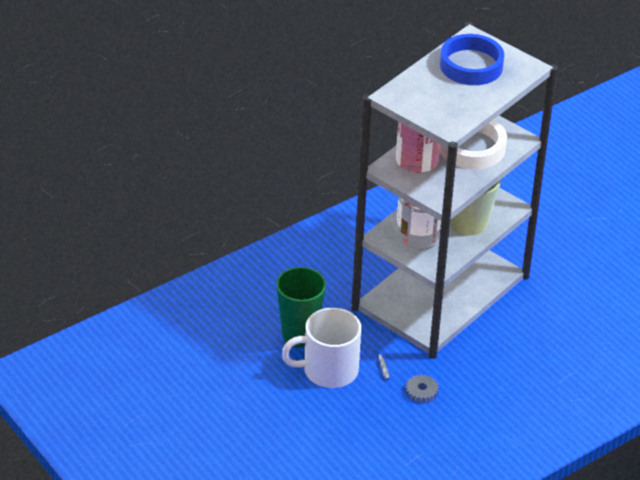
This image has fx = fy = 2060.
Which is farther from the spot the photo was taken from, the cup at 298,300 or point 592,103? Answer: Point 592,103.
What's the range from the camera to point 422,311, in metres? Answer: 3.16 m.
How far from the camera would you say the gear at 424,384 is, in metres? Answer: 3.05 m.
quick q: the mug at 329,348 under 7 m from the cam? Answer yes or no. Answer: Yes.
In three-dimensional space, how far apart are the cup at 298,300 and the gear at 424,384, in metres? Answer: 0.23 m.
